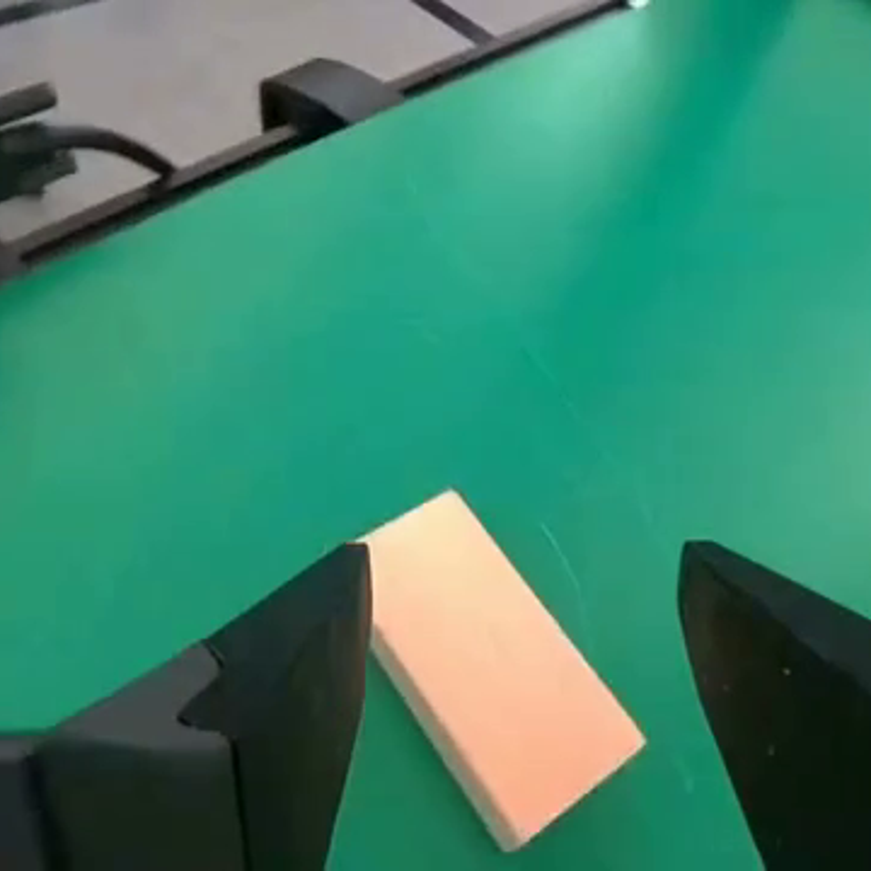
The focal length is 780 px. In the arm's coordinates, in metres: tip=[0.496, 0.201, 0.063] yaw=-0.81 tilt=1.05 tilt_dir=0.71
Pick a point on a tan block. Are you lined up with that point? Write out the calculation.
Tan block: pixel (497, 666)
Where the gripper would land if it went straight down: (480, 689)
Offset right in the image: about 0.003 m
Offset up in the image: about 0.005 m
Image right, in the arm's axes = (cos(yaw), sin(yaw)) = (cos(-0.81), sin(-0.81)) = (0.689, -0.724)
Image up, in the arm's axes = (-sin(yaw), cos(yaw)) = (0.724, 0.689)
Move = offset right * image right + offset up * image up = 0.003 * (0.689, -0.724) + 0.005 * (0.724, 0.689) = (0.006, 0.001) m
New position = tip + move = (0.496, 0.201) + (0.006, 0.001) = (0.502, 0.202) m
Length of the move = sqrt(0.006^2 + 0.001^2) = 0.006 m
Lined up (within 0.02 m)? 0.006 < 0.02, so yes
